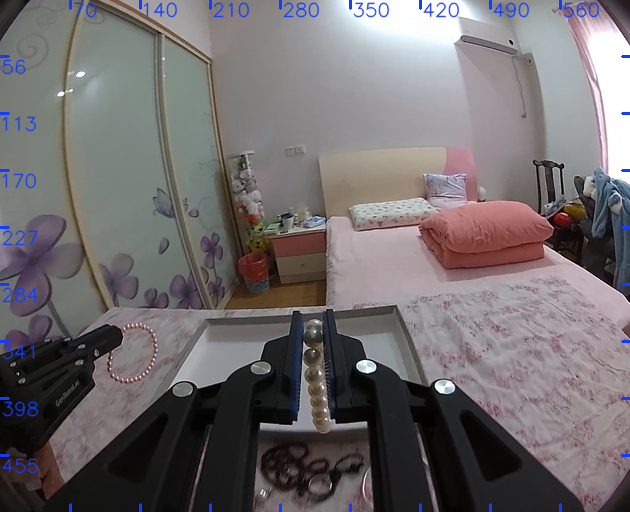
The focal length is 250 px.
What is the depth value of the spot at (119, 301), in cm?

90.6

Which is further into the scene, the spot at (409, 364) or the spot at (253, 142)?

spot at (253, 142)

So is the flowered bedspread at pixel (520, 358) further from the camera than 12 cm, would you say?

Yep

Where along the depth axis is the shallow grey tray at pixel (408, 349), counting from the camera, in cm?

29.8

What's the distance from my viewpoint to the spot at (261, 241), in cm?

216.2

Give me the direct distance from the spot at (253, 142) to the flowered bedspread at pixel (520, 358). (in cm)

233.9

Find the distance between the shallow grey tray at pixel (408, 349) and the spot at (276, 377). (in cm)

27.0

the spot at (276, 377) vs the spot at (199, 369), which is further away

spot at (199, 369)

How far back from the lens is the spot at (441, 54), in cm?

164.0

